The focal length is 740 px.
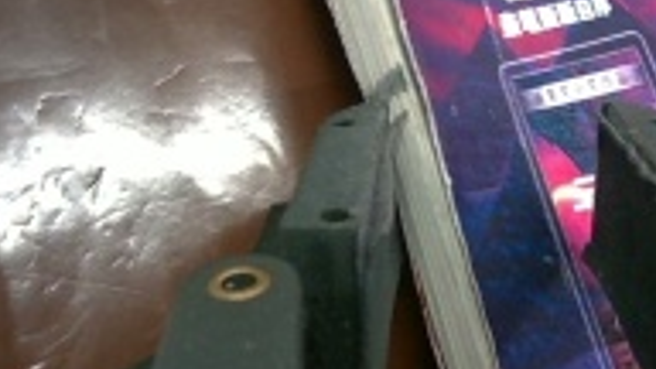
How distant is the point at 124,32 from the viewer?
0.375ft

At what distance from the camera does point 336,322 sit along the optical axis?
7.3 cm

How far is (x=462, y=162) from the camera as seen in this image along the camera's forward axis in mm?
93

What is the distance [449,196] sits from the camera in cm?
9.2

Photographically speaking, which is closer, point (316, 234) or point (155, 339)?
point (316, 234)

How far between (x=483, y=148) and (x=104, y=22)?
0.059 meters

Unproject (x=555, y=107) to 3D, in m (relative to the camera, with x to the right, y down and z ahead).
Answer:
(0.034, -0.011, 0.106)

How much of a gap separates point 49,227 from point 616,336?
75 mm

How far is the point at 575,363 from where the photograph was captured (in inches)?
3.58

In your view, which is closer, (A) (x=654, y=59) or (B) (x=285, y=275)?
(B) (x=285, y=275)

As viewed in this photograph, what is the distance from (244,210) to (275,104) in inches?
0.74

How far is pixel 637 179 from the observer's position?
0.265 ft

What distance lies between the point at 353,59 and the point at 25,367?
55 mm

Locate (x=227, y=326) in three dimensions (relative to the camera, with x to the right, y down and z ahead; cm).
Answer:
(-0.8, 1.1, 6.4)

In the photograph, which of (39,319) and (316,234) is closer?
(316,234)

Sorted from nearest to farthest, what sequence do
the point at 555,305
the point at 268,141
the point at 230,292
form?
the point at 230,292 → the point at 555,305 → the point at 268,141

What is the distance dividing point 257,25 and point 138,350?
0.177 feet

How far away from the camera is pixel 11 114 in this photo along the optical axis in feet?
0.340

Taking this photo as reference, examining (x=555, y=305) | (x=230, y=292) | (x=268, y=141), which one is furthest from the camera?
(x=268, y=141)

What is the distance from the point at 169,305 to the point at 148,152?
0.072 feet

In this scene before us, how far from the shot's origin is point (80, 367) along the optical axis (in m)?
0.098

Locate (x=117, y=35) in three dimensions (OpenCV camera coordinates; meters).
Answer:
(-0.031, -0.022, 0.114)

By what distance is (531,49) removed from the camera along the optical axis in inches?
4.30
